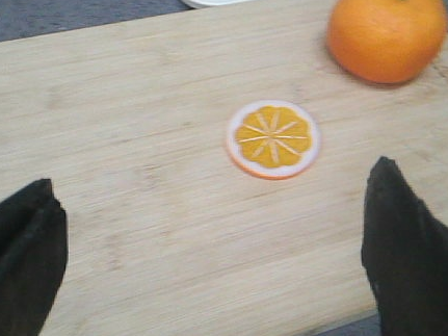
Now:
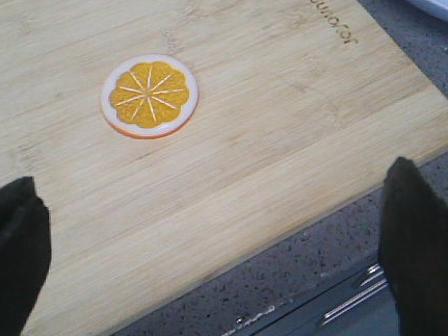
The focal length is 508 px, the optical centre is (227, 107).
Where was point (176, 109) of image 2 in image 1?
[296, 155]
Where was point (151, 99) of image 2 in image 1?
[273, 141]
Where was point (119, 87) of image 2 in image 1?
[244, 126]
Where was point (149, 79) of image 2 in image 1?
[273, 123]
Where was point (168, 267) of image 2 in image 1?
[274, 312]
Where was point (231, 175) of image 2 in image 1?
[346, 231]
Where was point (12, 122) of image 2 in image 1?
[142, 141]
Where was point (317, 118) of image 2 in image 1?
[441, 190]
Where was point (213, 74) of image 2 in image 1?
[335, 129]
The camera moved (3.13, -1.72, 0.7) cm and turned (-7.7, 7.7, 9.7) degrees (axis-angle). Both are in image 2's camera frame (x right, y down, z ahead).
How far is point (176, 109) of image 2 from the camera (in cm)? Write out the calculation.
In image 1: (296, 155)
Lens distortion: small
With the camera's turn undone = (296, 155) rotated by (7.7, -7.7, -9.7) degrees = (229, 80)
Parallax in x = 229 - 176 = 53 px
Pixels from centre = 229 - 227 = 2 px
Depth = (focal length * move right - pixels from centre * move ahead) / parallax = (508 * 3.13 - 2 * 0.7) / 53 = (1590.04 - 1.4) / 53 = 1588.64 / 53 = 30.0 cm
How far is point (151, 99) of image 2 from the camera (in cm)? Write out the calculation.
In image 1: (273, 141)
Lens distortion: small
With the camera's turn undone = (273, 141) rotated by (7.7, -7.7, -9.7) degrees = (204, 70)
Parallax in x = 204 - 151 = 53 px
Pixels from centre = 204 - 227 = -23 px
Depth = (focal length * move right - pixels from centre * move ahead) / parallax = (508 * 3.13 - (-23) * 0.7) / 53 = (1590.04 - (-16.1)) / 53 = 1606.14 / 53 = 30.3 cm
